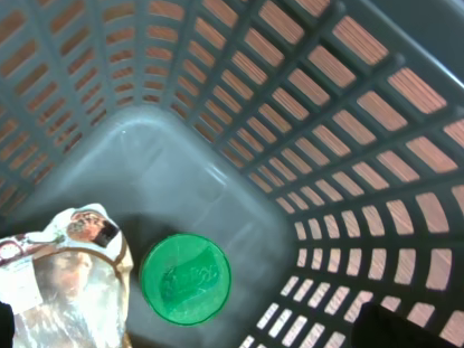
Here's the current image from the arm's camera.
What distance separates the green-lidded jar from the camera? About 0.261 m
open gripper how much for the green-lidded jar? About 0.065 m
